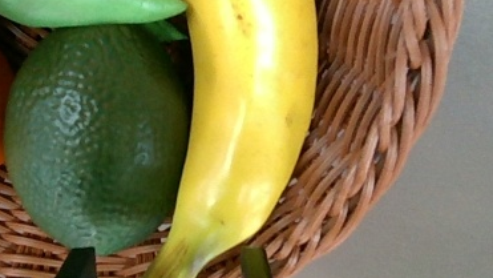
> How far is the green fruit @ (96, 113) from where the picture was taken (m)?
0.150 metres
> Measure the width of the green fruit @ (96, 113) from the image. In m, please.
0.058 metres
